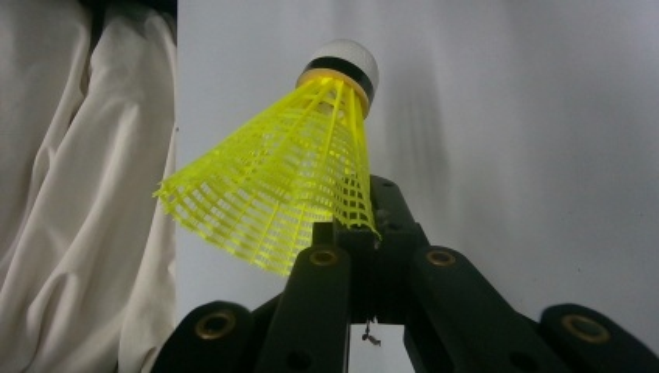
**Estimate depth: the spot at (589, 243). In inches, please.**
5.7 in

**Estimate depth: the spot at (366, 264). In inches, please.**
3.0 in

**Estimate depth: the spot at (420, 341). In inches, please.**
2.6 in

